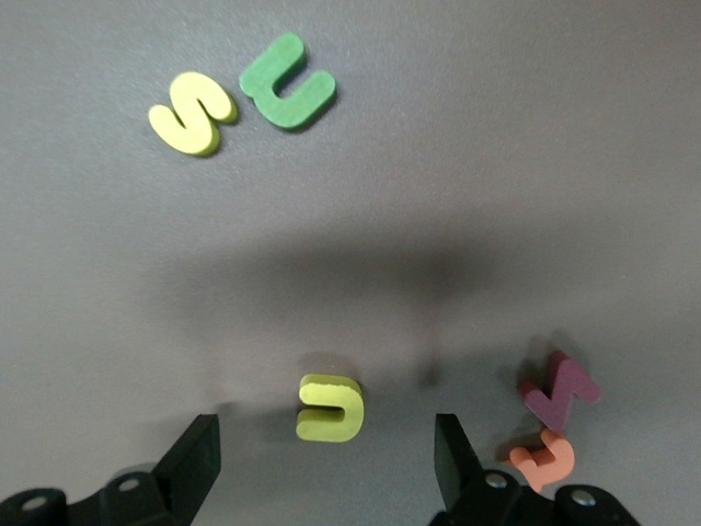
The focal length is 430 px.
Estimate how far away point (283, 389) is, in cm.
15.7
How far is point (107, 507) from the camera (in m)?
0.099
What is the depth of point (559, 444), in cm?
16.0
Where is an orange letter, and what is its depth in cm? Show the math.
Position in the image: (546, 459)
Opposite edges: (522, 473), (569, 444)
Span in the image = sqrt((569 - 522)^2 + (473 - 444)^2) = 55 px
Physical span ≈ 2.1 cm
Distance from the camera = focal length * physical span / span in the image = 430 * 2.1 / 55 = 16.4 cm
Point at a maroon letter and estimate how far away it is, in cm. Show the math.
Position in the image: (562, 391)
Opposite edges: (535, 413), (583, 368)
Span in the image = sqrt((583 - 535)^2 + (413 - 368)^2) = 66 px
Physical span ≈ 2.4 cm
Distance from the camera = focal length * physical span / span in the image = 430 * 2.4 / 66 = 15.6 cm
